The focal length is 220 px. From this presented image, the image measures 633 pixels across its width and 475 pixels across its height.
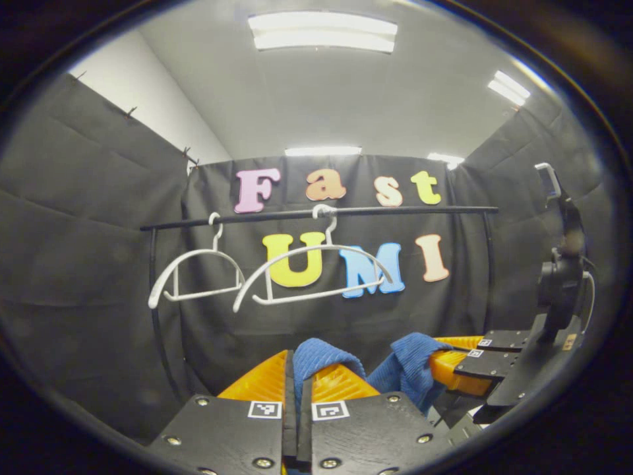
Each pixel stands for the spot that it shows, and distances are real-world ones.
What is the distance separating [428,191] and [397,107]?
5.438 feet

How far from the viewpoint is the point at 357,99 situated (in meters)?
1.881

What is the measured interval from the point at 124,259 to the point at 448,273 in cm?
164.1

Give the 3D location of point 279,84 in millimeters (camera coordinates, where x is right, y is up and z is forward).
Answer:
(-333, 1820, 1616)

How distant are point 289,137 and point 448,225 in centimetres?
231.5

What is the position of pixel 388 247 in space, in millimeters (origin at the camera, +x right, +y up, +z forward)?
(379, -60, 1067)

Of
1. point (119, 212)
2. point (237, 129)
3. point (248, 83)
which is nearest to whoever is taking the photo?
point (119, 212)

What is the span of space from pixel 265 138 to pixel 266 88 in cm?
88.2

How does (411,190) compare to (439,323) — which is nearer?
(439,323)

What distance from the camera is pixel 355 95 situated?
5.970 ft

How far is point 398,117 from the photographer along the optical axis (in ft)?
6.736

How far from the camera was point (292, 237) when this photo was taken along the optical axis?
1113 millimetres

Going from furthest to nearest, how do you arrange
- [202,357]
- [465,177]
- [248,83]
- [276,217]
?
[248,83], [465,177], [202,357], [276,217]

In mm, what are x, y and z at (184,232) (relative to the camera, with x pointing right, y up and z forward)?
(-784, 36, 1080)

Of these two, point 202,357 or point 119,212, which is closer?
point 119,212

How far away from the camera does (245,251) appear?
108.9 cm

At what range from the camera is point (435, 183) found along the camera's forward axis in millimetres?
1102

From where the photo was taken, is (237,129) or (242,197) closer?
(242,197)

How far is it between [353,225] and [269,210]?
487 millimetres

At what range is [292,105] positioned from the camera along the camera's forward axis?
195.1 centimetres

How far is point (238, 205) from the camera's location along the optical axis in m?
1.175

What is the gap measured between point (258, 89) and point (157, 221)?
1.811 meters

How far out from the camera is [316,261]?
1.062 metres
